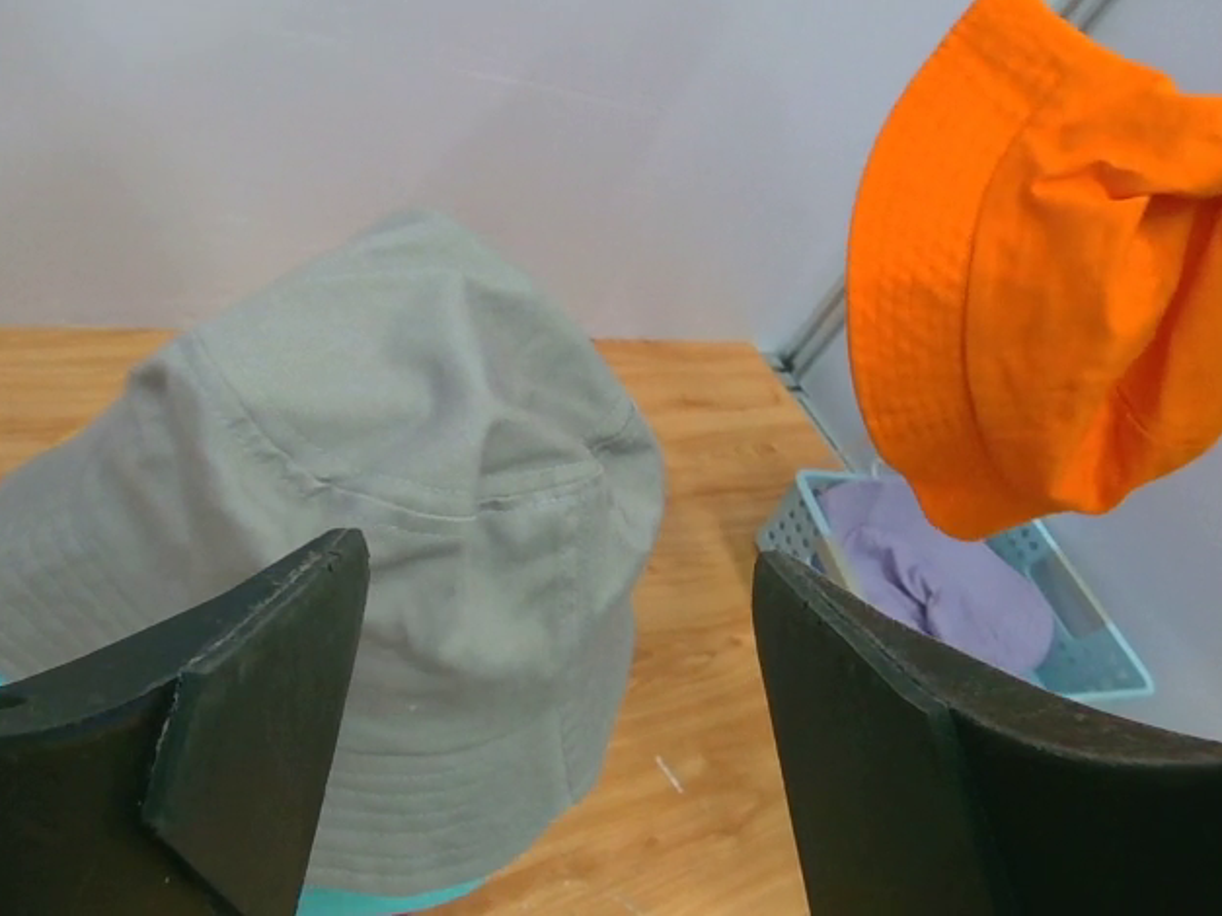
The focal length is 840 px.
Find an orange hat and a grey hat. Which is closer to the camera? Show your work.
Orange hat: pixel (1078, 293), depth: about 32.9 cm
Grey hat: pixel (394, 400), depth: about 21.2 cm
Depths: 21.2 < 32.9
Answer: grey hat
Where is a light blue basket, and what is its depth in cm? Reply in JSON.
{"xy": [1096, 673], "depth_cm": 70.8}
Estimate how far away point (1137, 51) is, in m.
0.703
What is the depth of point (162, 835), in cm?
7.5
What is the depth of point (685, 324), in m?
0.878
